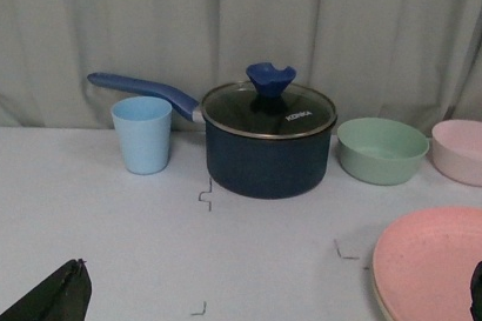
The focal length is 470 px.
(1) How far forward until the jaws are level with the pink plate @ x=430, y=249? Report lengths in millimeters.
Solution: 291 mm.
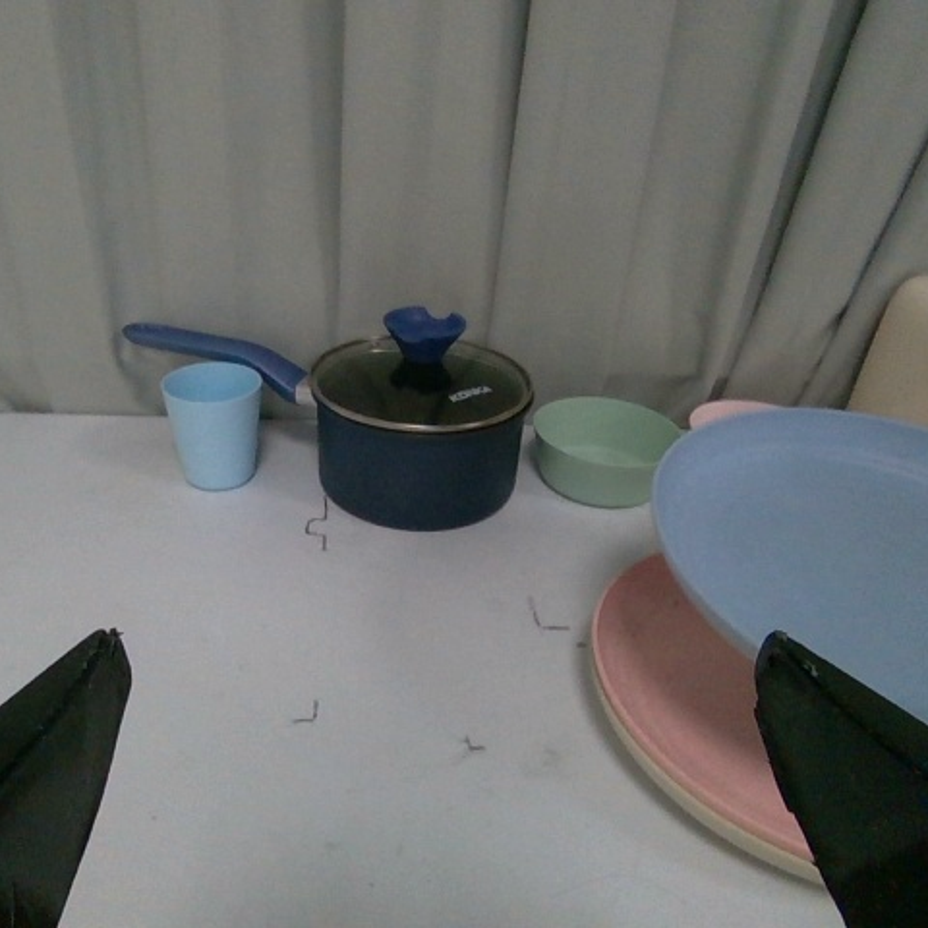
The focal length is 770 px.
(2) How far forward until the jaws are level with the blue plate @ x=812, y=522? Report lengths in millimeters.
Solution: 260 mm.
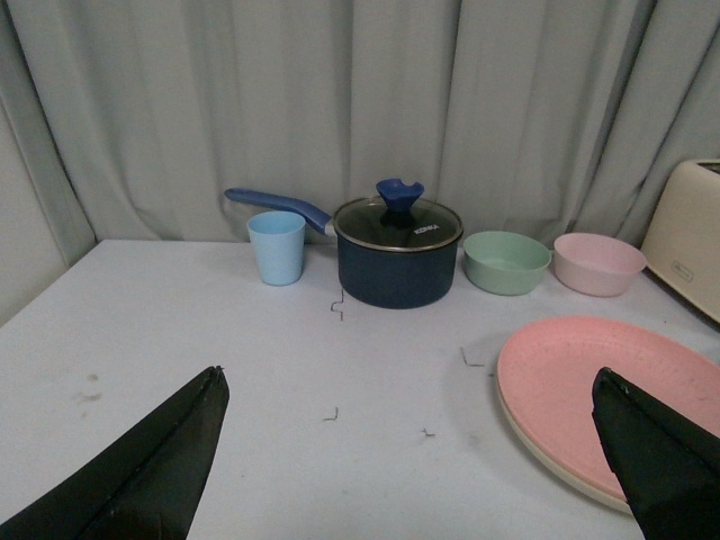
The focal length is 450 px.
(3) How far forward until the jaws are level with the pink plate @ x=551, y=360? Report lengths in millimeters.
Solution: 286 mm.
